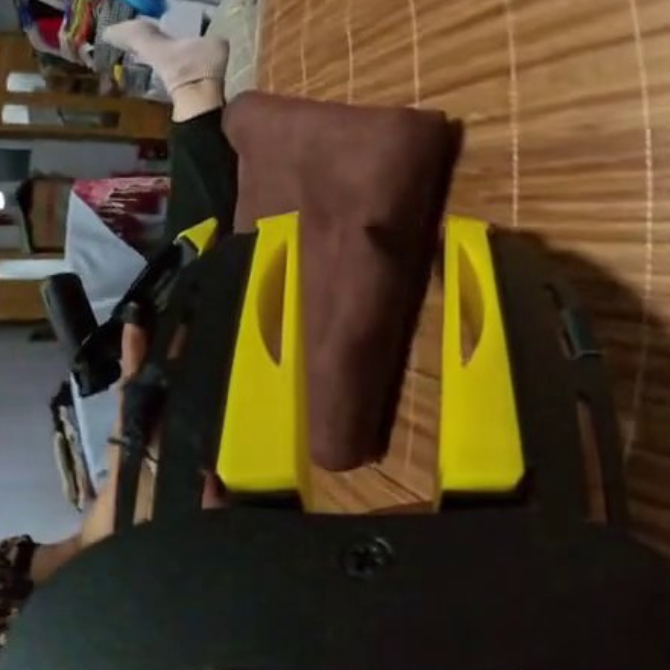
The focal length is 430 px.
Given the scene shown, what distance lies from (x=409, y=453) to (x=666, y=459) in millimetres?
169

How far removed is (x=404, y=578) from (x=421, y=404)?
0.220 m

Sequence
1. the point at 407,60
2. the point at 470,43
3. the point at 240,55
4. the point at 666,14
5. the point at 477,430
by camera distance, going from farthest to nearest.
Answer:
the point at 240,55
the point at 407,60
the point at 470,43
the point at 666,14
the point at 477,430

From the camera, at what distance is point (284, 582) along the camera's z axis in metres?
0.052

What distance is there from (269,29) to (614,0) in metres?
0.383

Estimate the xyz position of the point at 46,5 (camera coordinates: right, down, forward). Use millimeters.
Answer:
(-2013, -1992, 1865)

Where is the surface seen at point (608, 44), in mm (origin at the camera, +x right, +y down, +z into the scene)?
(113, -114, 122)

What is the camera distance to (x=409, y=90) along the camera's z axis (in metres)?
0.228

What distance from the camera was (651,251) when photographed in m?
0.132

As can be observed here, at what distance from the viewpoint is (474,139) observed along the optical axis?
195mm

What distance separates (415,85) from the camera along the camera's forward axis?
222 millimetres

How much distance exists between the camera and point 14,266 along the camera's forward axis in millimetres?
3606

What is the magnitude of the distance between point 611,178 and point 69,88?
15.508 ft

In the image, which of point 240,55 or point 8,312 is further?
point 8,312

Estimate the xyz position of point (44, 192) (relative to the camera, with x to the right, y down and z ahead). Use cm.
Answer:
(-287.4, -121.5, 346.3)

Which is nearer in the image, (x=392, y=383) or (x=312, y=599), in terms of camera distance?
(x=312, y=599)

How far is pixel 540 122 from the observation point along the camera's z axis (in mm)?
161

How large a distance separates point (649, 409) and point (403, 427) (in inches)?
6.50

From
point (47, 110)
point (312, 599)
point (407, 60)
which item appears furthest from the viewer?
point (47, 110)

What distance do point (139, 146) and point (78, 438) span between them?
12.602 feet

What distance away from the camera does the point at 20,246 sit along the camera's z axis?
147.06 inches

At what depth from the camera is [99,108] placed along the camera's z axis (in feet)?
11.461

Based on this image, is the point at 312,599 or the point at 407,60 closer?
the point at 312,599
